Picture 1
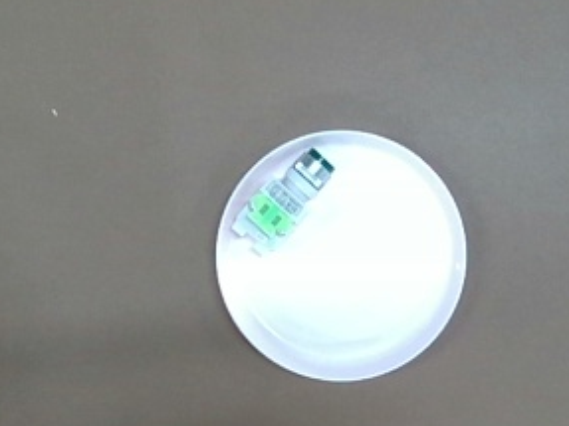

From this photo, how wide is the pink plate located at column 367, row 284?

about 7.3 in

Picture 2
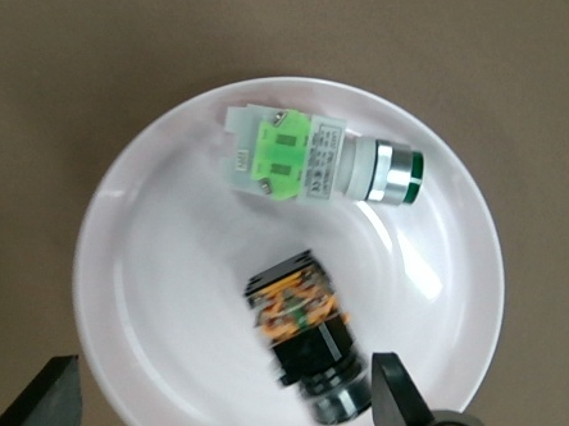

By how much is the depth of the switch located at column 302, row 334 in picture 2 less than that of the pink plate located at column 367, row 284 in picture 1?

14.9 in

